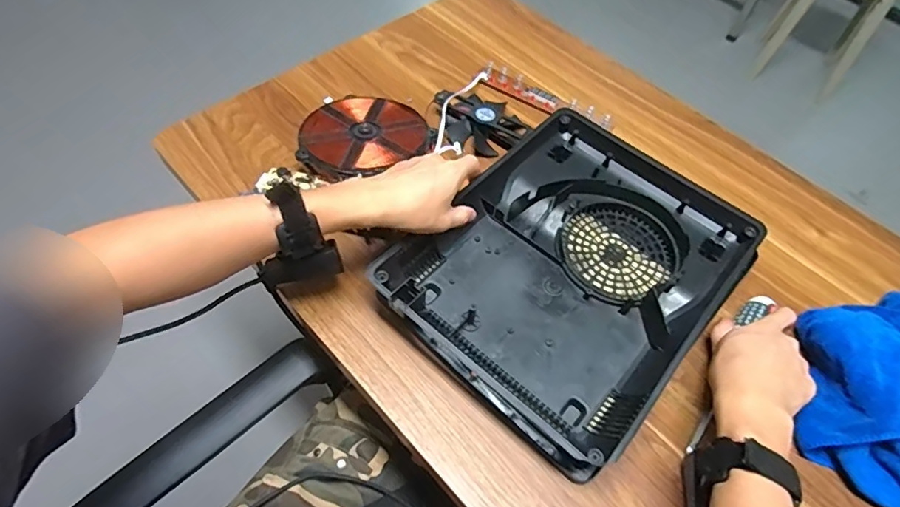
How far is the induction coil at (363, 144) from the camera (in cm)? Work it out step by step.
Opposite edges: (295, 152), (430, 128)
True size ≈ 17.3 cm
Apparent size = √((430 − 295)² + (152 − 128)²) = 137 px
Focal length ≈ 520 px
Depth = focal length × true size ÷ apparent size = 520 × 17.3 ÷ 137 = 65.7 cm
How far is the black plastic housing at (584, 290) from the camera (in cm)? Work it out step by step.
Opposite edges: (672, 170), (474, 392)
True size ≈ 31.5 cm
Apparent size = √((672 − 474)² + (392 − 170)²) = 297 px
Depth = focal length × true size ÷ apparent size = 520 × 31.5 ÷ 297 = 55.2 cm
